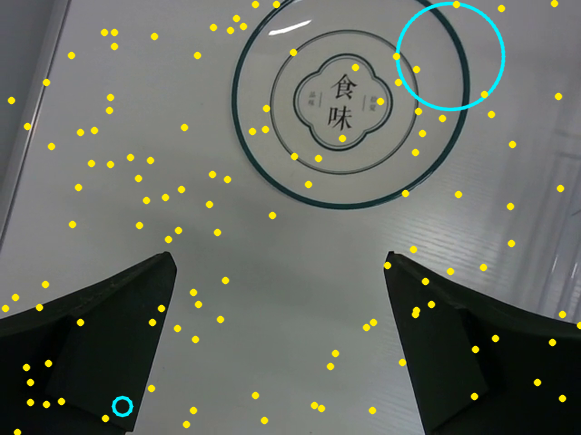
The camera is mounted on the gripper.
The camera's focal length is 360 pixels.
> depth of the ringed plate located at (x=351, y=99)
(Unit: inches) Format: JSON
{"value_in": 11.3}
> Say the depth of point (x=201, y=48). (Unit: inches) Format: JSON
{"value_in": 12.3}
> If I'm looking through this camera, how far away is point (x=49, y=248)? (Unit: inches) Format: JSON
{"value_in": 13.0}
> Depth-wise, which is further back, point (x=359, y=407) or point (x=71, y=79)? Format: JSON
{"value": "point (x=71, y=79)"}
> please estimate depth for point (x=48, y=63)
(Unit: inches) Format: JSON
{"value_in": 13.3}
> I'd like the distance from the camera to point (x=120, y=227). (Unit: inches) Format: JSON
{"value_in": 12.5}
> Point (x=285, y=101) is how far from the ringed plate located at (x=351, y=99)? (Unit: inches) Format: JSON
{"value_in": 2.1}
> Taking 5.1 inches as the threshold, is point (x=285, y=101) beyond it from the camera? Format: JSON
{"value": true}
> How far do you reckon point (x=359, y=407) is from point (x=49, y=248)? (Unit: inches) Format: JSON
{"value_in": 12.2}
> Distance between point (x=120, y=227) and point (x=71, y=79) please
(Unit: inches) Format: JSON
{"value_in": 6.0}
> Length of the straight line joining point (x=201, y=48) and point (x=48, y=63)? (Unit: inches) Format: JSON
{"value_in": 6.2}
